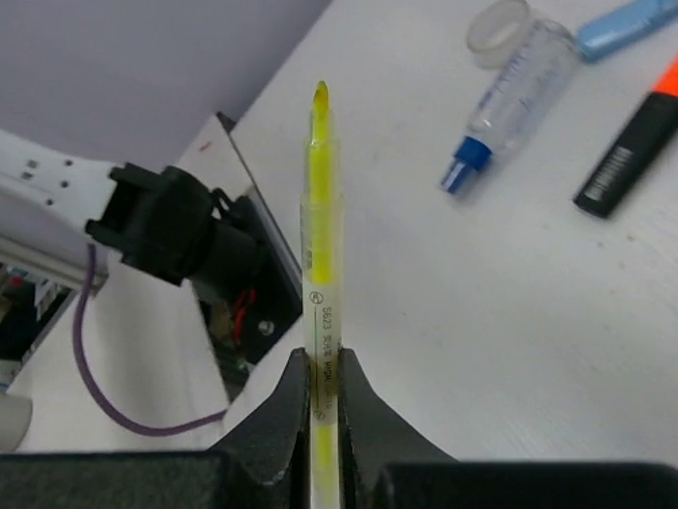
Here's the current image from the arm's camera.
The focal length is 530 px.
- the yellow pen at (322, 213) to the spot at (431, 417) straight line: 24 centimeters
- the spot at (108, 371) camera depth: 64 centimeters
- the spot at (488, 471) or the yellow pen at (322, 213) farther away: the yellow pen at (322, 213)
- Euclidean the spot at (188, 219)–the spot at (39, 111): 34 centimeters
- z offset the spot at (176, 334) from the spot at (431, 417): 24 centimeters
